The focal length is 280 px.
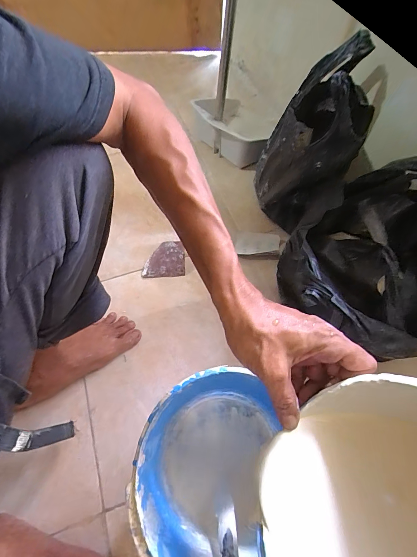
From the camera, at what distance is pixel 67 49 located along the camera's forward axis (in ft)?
0.735

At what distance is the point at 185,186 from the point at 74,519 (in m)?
0.512

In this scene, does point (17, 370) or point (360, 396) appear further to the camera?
point (17, 370)

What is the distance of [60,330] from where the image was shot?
0.376m

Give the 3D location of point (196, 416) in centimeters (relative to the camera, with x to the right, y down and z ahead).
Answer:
(-2.2, 24.2, 49.6)

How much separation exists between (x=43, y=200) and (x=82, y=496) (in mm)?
455

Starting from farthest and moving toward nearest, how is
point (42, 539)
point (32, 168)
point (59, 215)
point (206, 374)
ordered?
point (42, 539), point (206, 374), point (59, 215), point (32, 168)

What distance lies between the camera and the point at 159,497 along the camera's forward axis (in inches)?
13.91

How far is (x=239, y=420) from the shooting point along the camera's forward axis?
0.491 meters

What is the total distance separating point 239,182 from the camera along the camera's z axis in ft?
2.470

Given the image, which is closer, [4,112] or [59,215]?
[4,112]

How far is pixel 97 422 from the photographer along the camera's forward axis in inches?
19.22

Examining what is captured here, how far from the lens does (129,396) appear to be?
0.508m

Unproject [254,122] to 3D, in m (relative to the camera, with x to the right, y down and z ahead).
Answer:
(0.148, -0.507, 0.915)

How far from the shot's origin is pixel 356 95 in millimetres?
412

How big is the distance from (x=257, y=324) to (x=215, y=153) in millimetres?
676

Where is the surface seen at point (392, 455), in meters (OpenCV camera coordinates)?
(0.161, 0.155, 0.247)

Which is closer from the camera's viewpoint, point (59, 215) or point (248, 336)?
point (248, 336)

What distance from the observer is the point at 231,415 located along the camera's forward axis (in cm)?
49.5

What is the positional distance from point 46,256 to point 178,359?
333 mm

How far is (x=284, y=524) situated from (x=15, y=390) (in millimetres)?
295

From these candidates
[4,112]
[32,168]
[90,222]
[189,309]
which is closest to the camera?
[4,112]

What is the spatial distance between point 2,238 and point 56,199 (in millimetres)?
61
